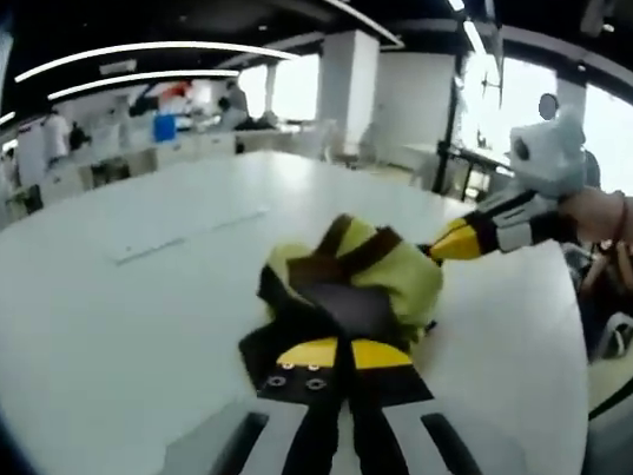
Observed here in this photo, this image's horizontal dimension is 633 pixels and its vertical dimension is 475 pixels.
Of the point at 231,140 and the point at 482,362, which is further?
the point at 231,140

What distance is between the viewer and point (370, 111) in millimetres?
4183

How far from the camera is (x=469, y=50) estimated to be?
287.7cm

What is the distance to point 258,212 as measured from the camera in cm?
46.0

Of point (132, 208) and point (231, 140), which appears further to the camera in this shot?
point (231, 140)

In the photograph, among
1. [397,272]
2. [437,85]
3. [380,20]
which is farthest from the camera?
[437,85]

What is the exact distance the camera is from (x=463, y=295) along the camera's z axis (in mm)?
263

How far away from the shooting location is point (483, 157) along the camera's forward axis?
0.62 metres

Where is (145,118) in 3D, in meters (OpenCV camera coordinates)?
(-1.495, -0.990, 1.595)

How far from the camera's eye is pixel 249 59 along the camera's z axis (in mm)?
5010

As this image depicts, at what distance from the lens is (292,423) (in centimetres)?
5.7

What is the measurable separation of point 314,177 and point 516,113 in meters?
4.24

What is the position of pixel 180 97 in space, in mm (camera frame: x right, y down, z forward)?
(-3263, -3209, 4563)

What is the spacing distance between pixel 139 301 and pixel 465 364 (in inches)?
13.37

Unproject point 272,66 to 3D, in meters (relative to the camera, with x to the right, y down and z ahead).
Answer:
(-1.167, -4.115, 5.007)

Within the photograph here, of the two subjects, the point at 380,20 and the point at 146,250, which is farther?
the point at 380,20

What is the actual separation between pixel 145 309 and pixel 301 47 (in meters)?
5.92

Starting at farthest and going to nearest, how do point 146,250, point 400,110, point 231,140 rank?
point 400,110, point 231,140, point 146,250

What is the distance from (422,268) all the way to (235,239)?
0.28m

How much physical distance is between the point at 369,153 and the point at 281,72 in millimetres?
3432

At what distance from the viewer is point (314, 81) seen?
4486 millimetres

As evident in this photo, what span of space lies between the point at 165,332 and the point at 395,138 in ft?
16.58

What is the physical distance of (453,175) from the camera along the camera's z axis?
5.853 feet
